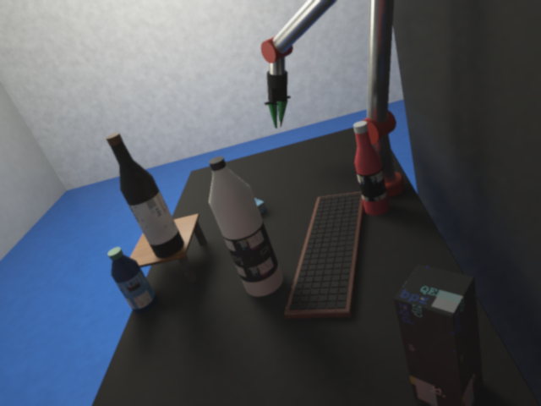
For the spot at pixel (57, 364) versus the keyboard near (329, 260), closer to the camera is the keyboard near (329, 260).
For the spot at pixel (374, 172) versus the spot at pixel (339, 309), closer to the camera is the spot at pixel (339, 309).
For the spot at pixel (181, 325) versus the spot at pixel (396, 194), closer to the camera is the spot at pixel (181, 325).
